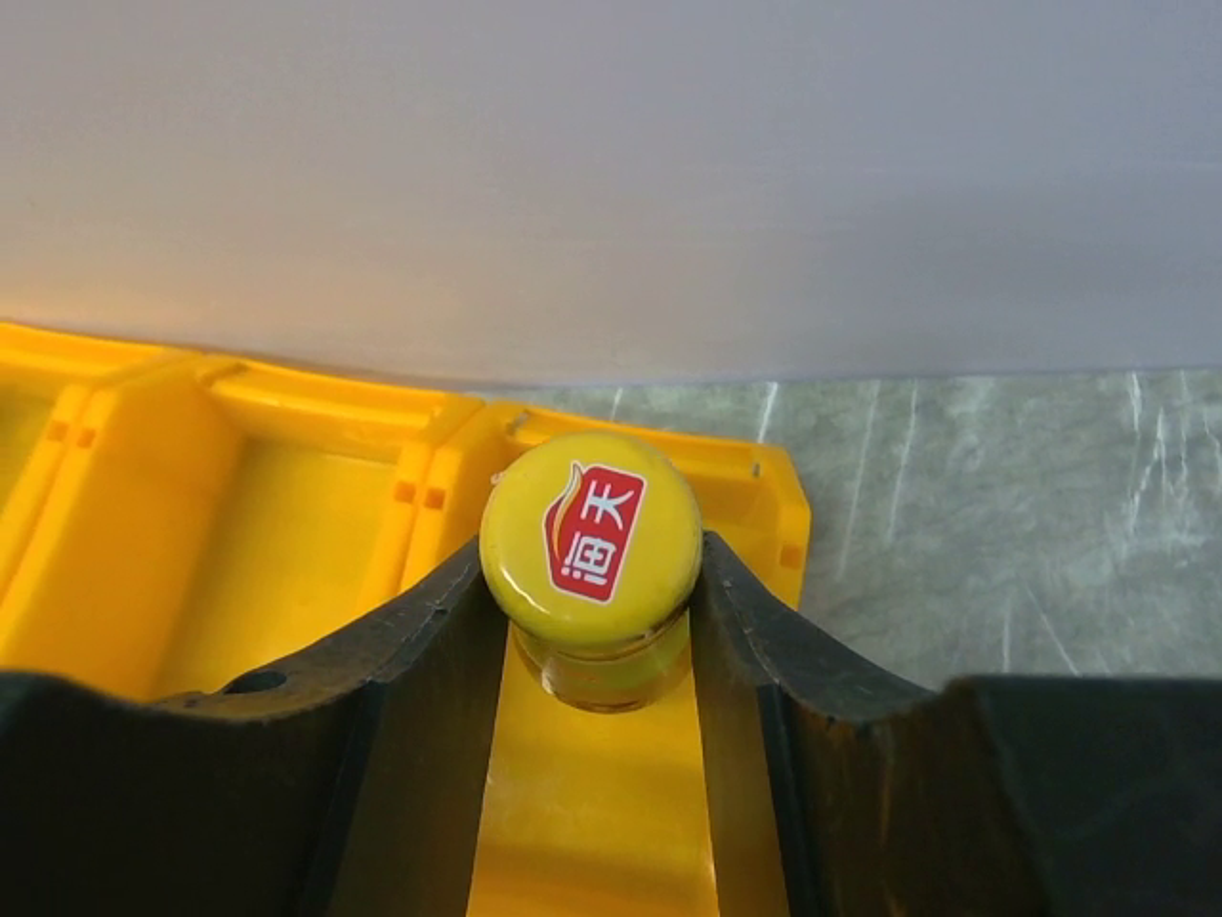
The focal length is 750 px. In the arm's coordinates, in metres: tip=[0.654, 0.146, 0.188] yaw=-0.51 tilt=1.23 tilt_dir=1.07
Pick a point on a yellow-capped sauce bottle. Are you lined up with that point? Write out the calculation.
Yellow-capped sauce bottle: pixel (592, 533)
Spot straight below the gripper: (599, 548)
Offset right in the image ~ 0.003 m
Offset up in the image ~ -0.007 m
Image right, in the arm's axes = (cos(yaw), sin(yaw)) = (cos(-0.51), sin(-0.51)) = (0.873, -0.488)
Image up, in the arm's axes = (-sin(yaw), cos(yaw)) = (0.488, 0.873)
Move = offset right * image right + offset up * image up = 0.003 * (0.873, -0.488) + (-0.007) * (0.488, 0.873) = (-0.001, -0.008) m
Goal = tip + move = (0.654, 0.146) + (-0.001, -0.008) = (0.653, 0.138) m
Distance to move = sqrt((-0.001)**2 + (-0.008)**2) = 0.008 m
Lined up (within 0.02 m)? 0.008 < 0.02, so yes
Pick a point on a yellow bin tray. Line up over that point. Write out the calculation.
Yellow bin tray: pixel (210, 511)
Spot straight below the gripper: (599, 548)
Offset right in the image ~ -0.174 m
Offset up in the image ~ 0.051 m
Image right, in the arm's axes = (cos(yaw), sin(yaw)) = (cos(-0.51), sin(-0.51)) = (0.873, -0.488)
Image up, in the arm's axes = (-sin(yaw), cos(yaw)) = (0.488, 0.873)
Move = offset right * image right + offset up * image up = -0.174 * (0.873, -0.488) + 0.051 * (0.488, 0.873) = (-0.127, 0.129) m
Goal = tip + move = (0.654, 0.146) + (-0.127, 0.129) = (0.527, 0.275) m
Distance to move = sqrt((-0.127)**2 + 0.129**2) = 0.181 m
Already lined up (within 0.02 m)? 0.181 >= 0.02, so no
